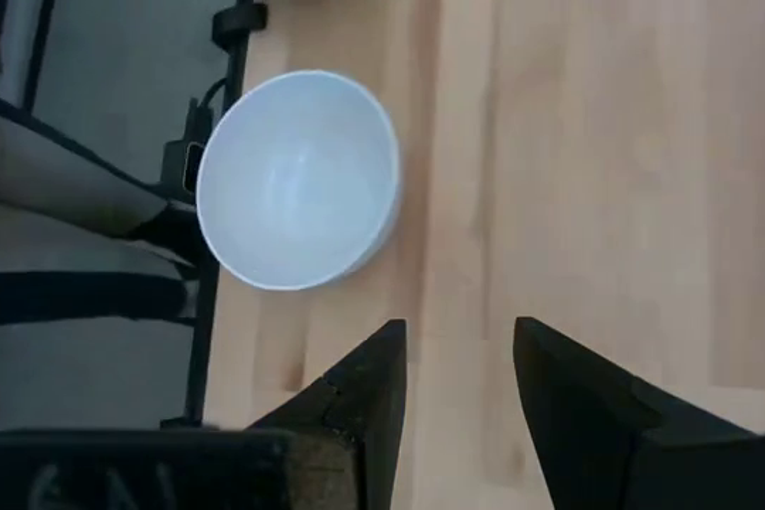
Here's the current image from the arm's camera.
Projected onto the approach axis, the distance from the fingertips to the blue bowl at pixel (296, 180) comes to 26.5 centimeters.
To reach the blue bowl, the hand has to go left.
